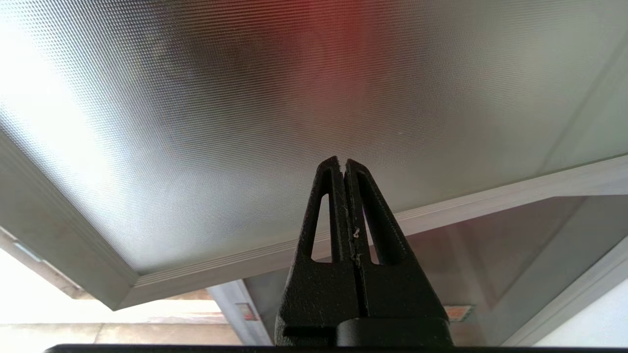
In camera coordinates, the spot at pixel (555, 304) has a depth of 22.7 inches.
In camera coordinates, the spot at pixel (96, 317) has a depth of 45.2 inches.
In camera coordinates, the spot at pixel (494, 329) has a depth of 25.9 inches.
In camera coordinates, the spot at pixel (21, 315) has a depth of 45.1 inches.
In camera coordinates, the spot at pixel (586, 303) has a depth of 22.0 inches.
